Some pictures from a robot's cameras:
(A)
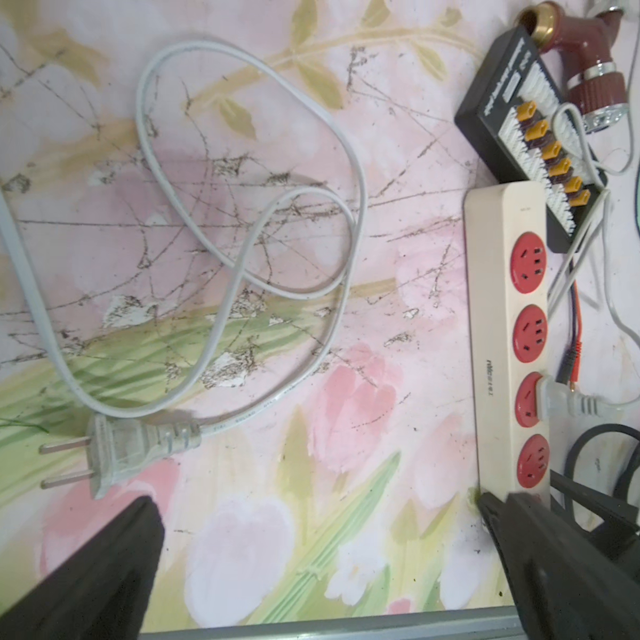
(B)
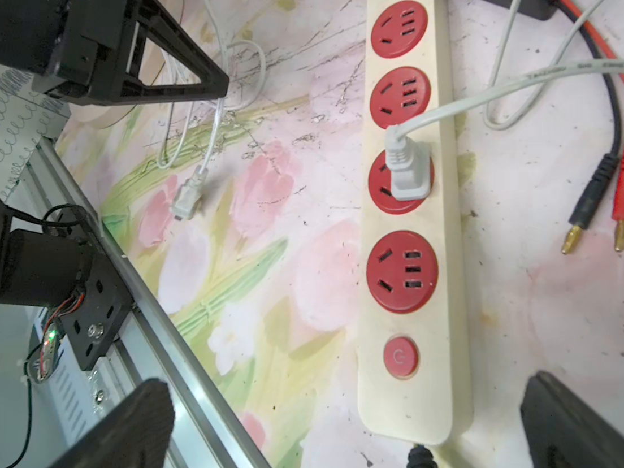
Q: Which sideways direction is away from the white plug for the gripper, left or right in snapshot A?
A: right
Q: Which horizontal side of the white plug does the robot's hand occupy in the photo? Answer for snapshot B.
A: left
